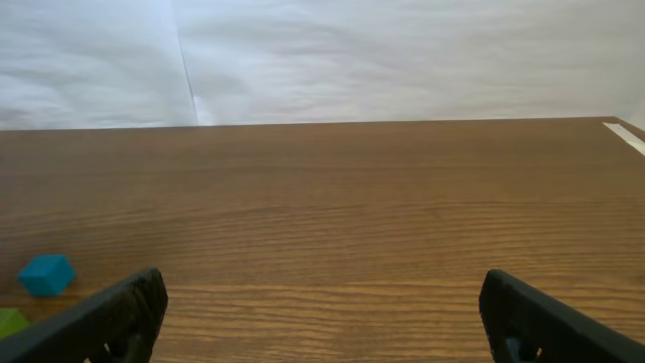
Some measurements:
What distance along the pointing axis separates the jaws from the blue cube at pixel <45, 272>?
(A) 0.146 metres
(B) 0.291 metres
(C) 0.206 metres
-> A
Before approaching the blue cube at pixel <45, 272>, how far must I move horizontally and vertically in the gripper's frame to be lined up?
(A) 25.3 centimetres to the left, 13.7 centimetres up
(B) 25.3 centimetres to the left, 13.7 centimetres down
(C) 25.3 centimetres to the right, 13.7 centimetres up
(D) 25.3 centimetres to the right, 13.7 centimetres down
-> B
